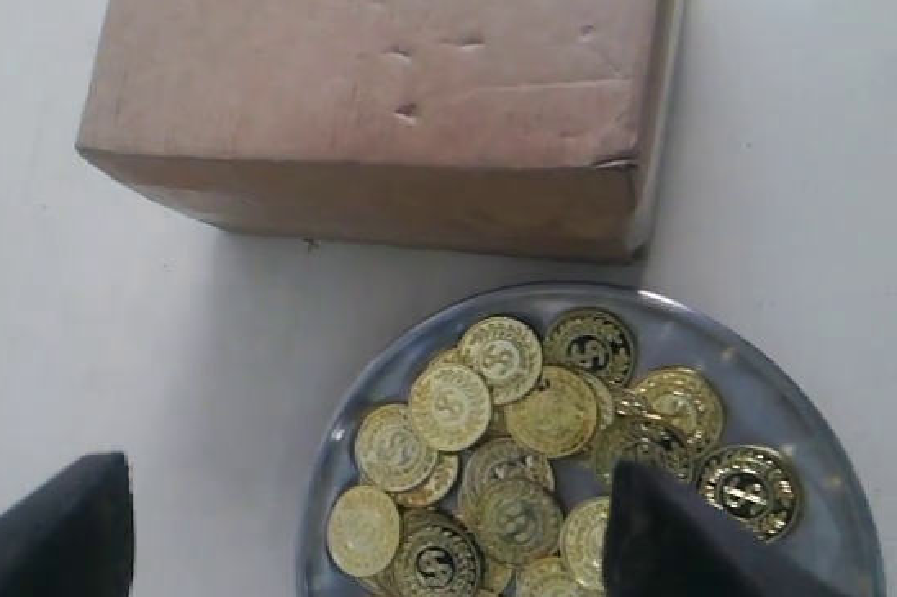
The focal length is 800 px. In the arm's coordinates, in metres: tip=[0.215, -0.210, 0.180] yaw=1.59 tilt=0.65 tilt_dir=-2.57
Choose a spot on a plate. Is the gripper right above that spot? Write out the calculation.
Plate: pixel (342, 437)
Going straight down, the gripper lands at: (572, 476)
Gap right in the picture ≈ -0.092 m
Gap up in the picture ≈ 0.014 m
Picture right, in the arm's axes = (cos(yaw), sin(yaw)) = (cos(1.59), sin(1.59)) = (-0.019, 1.000)
Picture up, in the arm's axes = (-sin(yaw), cos(yaw)) = (-1.000, -0.019)
Move = gap right * picture right + gap up * picture up = -0.092 * (-0.019, 1.000) + 0.014 * (-1.000, -0.019) = (-0.012, -0.092) m
Goal = tip + move = (0.215, -0.210) + (-0.012, -0.092) = (0.203, -0.302) m
Distance to move = sqrt((-0.012)^2 + (-0.092)^2) = 0.093 m
Lined up (within 0.02 m)? 0.093 >= 0.02, so no
